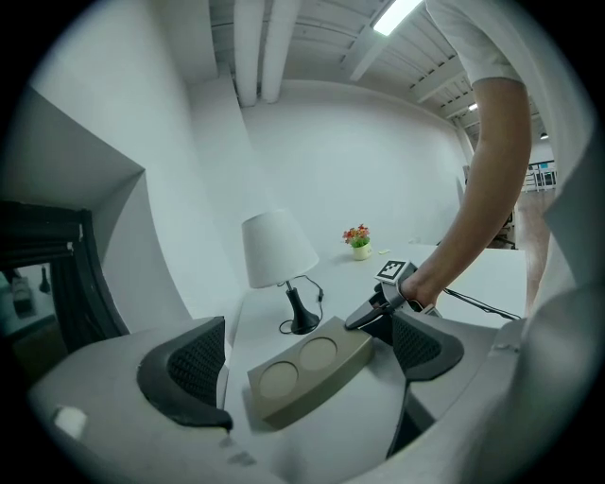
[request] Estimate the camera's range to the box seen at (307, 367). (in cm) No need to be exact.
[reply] about 21 cm
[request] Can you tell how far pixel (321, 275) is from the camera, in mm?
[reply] about 789 mm
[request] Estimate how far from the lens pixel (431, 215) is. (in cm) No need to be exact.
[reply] about 157 cm
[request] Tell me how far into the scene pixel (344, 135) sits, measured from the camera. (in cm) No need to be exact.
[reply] about 123 cm
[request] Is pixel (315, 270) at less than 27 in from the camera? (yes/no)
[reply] no
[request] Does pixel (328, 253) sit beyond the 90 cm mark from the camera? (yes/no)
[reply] yes
